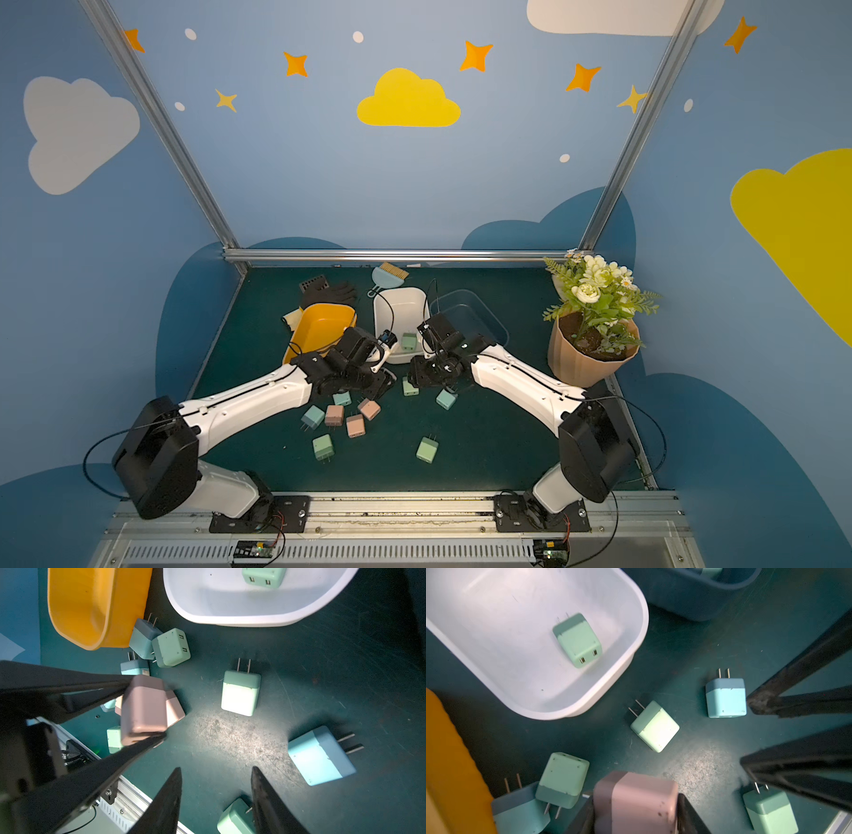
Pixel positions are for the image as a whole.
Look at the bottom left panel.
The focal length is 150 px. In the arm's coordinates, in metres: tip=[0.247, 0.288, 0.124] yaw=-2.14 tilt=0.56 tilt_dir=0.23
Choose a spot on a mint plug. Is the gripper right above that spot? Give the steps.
Mint plug: pixel (232, 819)
Going straight down, the gripper lands at: (252, 729)
Error right in the picture: about -0.019 m
Error up in the picture: about -0.108 m
Picture right, in the arm's axes = (cos(yaw), sin(yaw)) = (cos(-2.14), sin(-2.14)) = (-0.539, -0.842)
Picture up, in the arm's axes = (-sin(yaw), cos(yaw)) = (0.842, -0.539)
Move = error right * picture right + error up * picture up = -0.019 * (-0.539, -0.842) + (-0.108) * (0.842, -0.539) = (-0.081, 0.074) m
Goal = tip + move = (0.247, 0.288) + (-0.081, 0.074) = (0.166, 0.362) m
Length of the move = sqrt((-0.081)^2 + 0.074^2) = 0.110 m
Lined up (within 0.02 m)? 0.110 >= 0.02, so no
